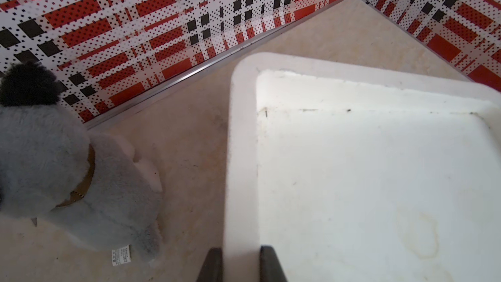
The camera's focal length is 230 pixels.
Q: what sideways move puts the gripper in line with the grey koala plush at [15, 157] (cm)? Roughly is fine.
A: 19 cm to the left
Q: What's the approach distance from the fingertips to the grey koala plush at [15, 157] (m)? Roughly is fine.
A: 0.10 m
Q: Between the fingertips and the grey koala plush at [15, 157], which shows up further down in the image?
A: the fingertips
